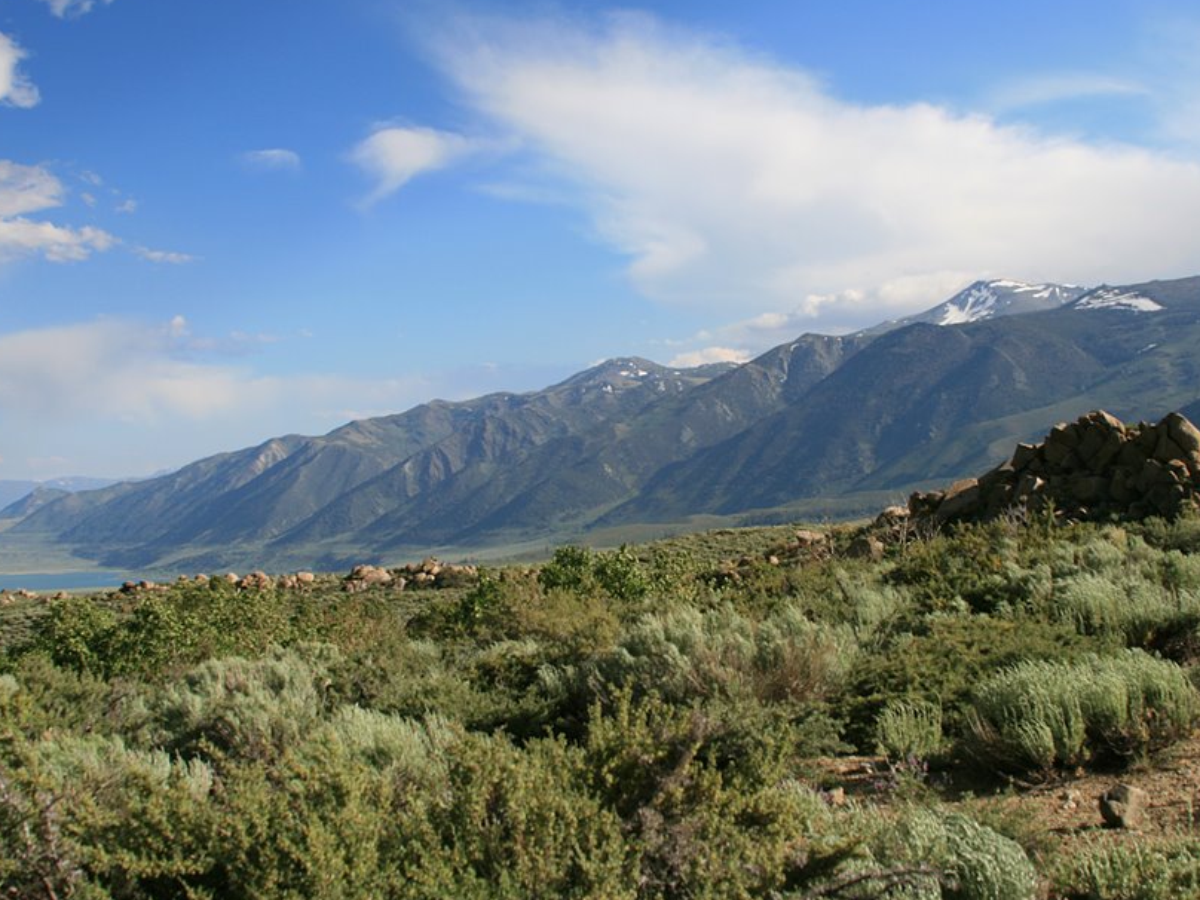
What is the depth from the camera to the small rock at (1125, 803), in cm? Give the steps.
Edge pixels: (1098, 806), (1147, 806)
Physical size across the view: about 28.4 cm
Apparent size = 1147 - 1098 = 49 px
Focal length: about 940 px
Depth = focal length * physical size / apparent size = 940 * 28.4 / 49 = 544.8 cm
